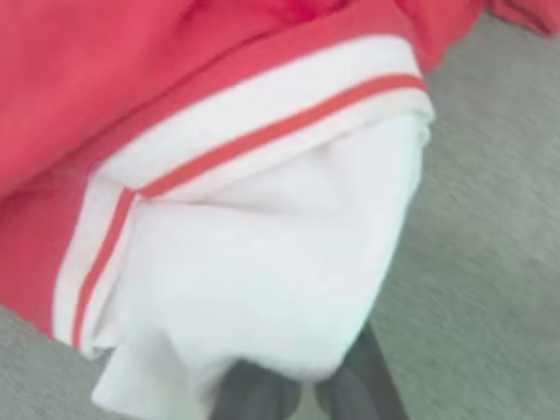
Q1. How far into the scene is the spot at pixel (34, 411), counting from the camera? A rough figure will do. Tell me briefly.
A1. Around 17 cm.

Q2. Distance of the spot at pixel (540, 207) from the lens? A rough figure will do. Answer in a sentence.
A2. I'd estimate 16 cm.

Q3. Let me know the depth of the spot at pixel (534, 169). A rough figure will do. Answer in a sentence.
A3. I'd estimate 17 cm.

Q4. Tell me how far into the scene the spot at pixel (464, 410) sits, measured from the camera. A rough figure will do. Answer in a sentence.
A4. It's 15 cm away.

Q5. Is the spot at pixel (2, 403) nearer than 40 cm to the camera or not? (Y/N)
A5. Y.

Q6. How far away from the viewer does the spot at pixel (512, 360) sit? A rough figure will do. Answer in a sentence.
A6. That's 16 cm.

